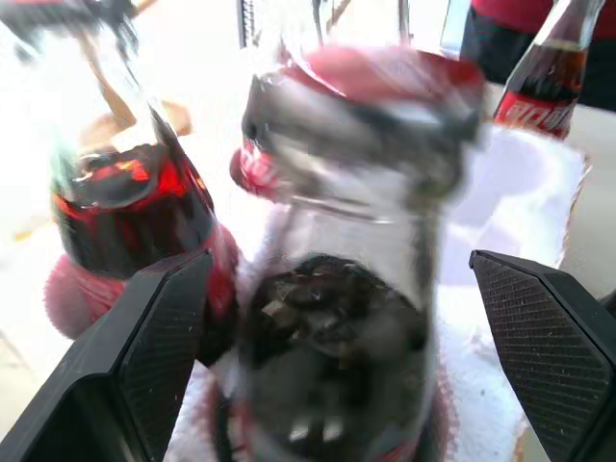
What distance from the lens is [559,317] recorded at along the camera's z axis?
0.221 ft

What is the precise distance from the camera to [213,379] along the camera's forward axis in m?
0.112

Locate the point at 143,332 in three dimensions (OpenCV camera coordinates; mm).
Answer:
(-27, 17, 63)

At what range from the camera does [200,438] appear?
0.096m

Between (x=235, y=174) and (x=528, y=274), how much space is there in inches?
5.48

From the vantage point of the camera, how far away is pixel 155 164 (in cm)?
11.9

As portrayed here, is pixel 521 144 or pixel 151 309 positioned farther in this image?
pixel 521 144

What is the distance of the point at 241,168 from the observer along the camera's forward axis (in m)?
0.182

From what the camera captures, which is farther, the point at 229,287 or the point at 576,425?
the point at 229,287

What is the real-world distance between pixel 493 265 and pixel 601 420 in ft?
0.130

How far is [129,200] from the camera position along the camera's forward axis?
0.383 feet

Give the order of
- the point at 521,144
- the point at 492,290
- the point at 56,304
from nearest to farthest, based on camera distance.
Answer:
the point at 492,290, the point at 56,304, the point at 521,144

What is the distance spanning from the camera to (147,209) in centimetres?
11.9

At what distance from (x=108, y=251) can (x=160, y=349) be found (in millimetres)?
65

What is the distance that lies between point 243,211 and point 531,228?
0.436 ft

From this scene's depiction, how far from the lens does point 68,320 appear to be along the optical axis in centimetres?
13.0

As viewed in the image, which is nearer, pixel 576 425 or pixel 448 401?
pixel 576 425

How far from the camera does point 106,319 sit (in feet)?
0.215

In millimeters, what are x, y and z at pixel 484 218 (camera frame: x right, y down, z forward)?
(88, -7, 188)

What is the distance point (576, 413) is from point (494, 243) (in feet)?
0.389

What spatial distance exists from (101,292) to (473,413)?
12.2 centimetres

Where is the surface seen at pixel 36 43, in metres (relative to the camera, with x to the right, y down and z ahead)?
(-0.065, -0.045, 0.090)

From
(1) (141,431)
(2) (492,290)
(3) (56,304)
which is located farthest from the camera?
(3) (56,304)
